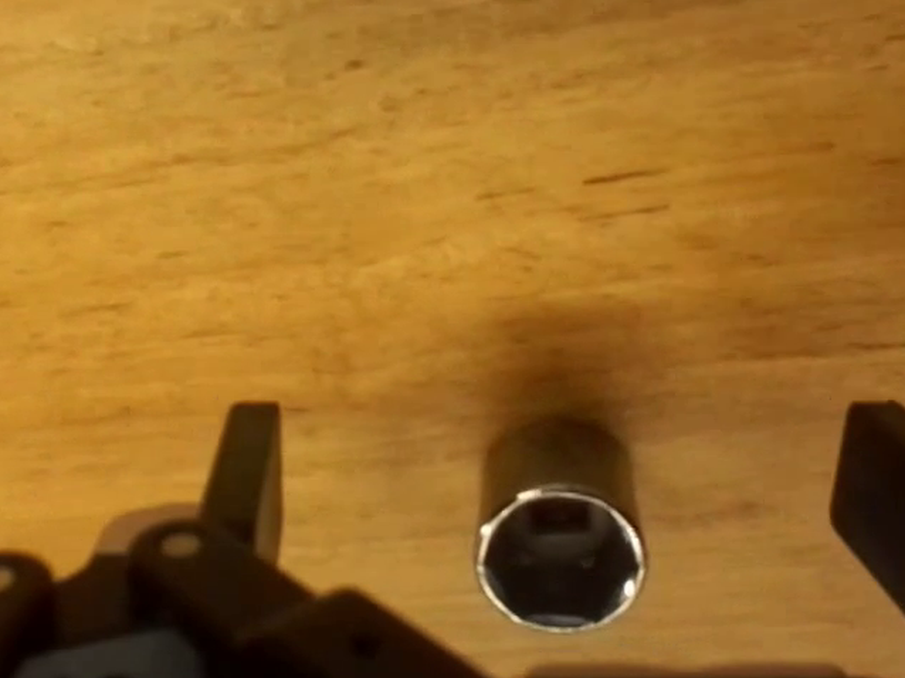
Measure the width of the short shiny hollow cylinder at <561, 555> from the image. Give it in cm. 2.4 cm.
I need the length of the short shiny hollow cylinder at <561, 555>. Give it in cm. 3.7 cm.
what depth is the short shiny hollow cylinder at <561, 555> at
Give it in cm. 16.7 cm.
